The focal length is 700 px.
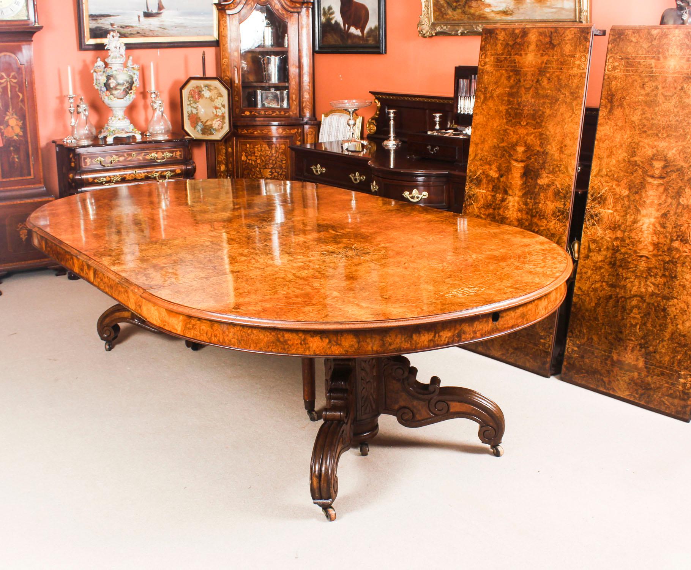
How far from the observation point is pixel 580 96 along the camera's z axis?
3273mm

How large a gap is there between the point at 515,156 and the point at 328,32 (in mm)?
3012

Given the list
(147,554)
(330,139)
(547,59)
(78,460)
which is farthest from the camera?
(330,139)

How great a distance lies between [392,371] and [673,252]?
1390 mm

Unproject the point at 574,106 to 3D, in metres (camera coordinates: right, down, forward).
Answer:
(1.07, -0.84, 3.30)

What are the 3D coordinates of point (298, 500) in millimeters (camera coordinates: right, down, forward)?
(-173, 791, 2590)

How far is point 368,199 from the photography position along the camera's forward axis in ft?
11.6

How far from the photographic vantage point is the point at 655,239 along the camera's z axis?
3156 millimetres

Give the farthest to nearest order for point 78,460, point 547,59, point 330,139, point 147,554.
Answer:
1. point 330,139
2. point 547,59
3. point 78,460
4. point 147,554

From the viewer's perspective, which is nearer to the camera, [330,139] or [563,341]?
[563,341]

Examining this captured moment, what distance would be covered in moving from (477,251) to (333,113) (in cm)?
345

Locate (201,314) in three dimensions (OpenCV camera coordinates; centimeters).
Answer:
(-41, 8, 198)

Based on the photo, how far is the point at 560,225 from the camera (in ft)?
11.3

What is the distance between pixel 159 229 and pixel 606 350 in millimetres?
2158

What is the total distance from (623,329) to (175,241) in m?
2.09

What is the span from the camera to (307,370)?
3162 mm

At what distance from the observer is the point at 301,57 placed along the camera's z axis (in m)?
5.98

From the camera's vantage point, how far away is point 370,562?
7.39 ft

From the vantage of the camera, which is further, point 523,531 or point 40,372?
point 40,372

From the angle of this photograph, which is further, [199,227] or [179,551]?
[199,227]

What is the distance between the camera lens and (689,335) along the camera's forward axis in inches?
123

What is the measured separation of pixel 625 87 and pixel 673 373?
4.30ft

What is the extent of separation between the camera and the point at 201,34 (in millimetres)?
6207
